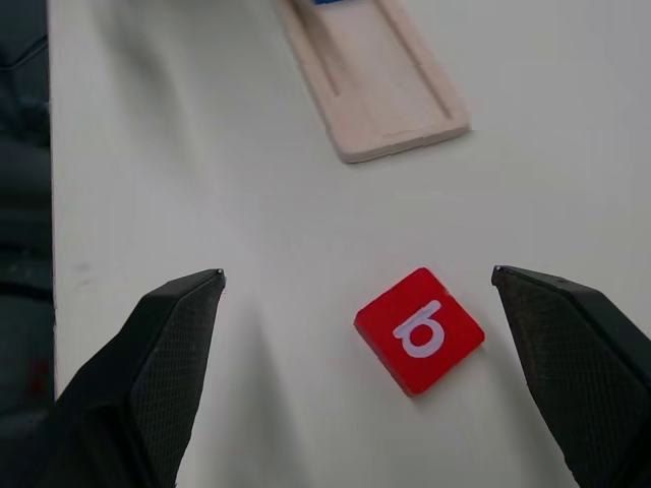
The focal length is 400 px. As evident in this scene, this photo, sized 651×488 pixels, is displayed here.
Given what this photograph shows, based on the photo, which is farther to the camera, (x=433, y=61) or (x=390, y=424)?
(x=433, y=61)

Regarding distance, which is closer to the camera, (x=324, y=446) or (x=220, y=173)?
(x=324, y=446)

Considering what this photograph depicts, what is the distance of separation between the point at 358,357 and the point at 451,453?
41 millimetres

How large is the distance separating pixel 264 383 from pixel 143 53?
0.168m

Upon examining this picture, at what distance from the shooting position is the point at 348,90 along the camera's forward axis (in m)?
0.189

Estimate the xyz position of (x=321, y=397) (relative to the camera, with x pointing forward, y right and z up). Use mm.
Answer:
(131, 1, -50)

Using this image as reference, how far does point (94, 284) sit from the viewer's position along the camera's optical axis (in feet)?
0.472

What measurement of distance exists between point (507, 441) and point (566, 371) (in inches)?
2.66

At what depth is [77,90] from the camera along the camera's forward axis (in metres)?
0.182

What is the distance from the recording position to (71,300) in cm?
14.1

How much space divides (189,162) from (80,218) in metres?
0.048

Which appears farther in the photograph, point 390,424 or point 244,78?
point 244,78

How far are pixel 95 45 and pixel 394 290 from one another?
188 mm

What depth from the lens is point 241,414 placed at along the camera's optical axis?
12.7 centimetres

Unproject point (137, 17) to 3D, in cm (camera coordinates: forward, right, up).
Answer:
(20.4, -9.4, 11.8)

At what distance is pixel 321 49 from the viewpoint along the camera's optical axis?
0.653ft

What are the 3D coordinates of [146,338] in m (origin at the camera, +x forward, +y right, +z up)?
(0.065, -0.028, -0.015)

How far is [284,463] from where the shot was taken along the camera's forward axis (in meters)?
0.122

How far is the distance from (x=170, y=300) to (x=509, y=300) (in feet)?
0.258

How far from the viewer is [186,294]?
7.9 cm

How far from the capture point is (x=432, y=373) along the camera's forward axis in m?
0.126
